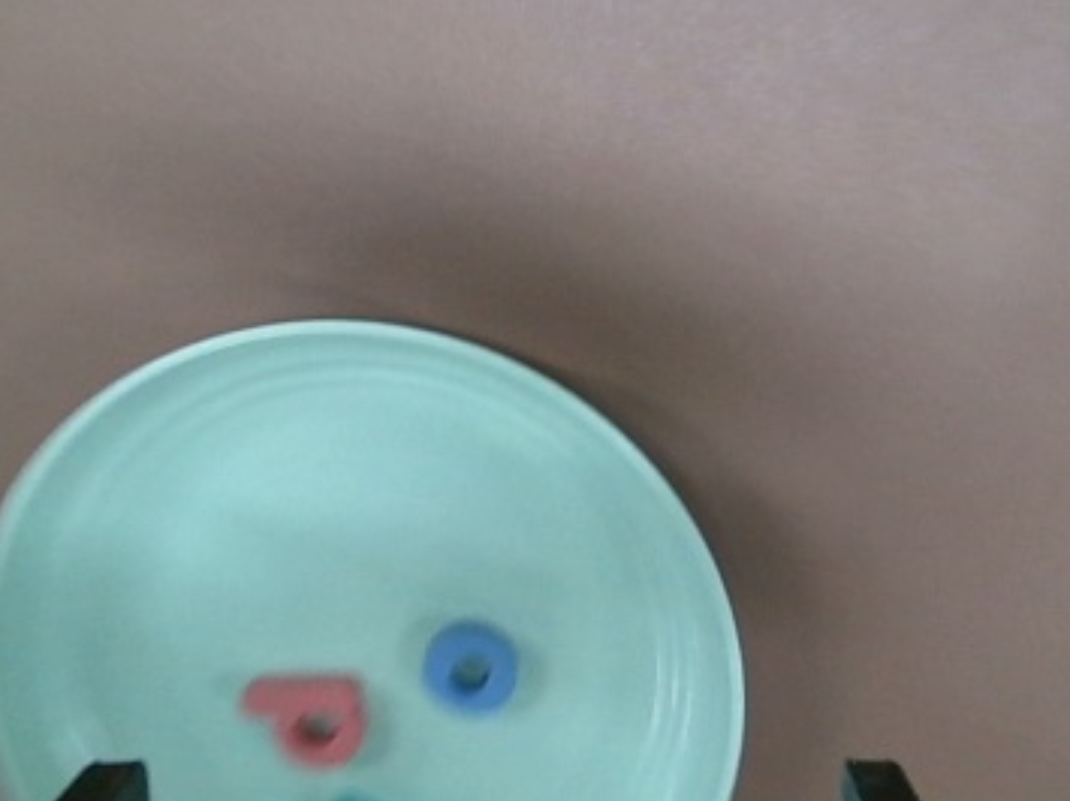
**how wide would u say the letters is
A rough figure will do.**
approx. 27 mm

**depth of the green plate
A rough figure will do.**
approx. 306 mm

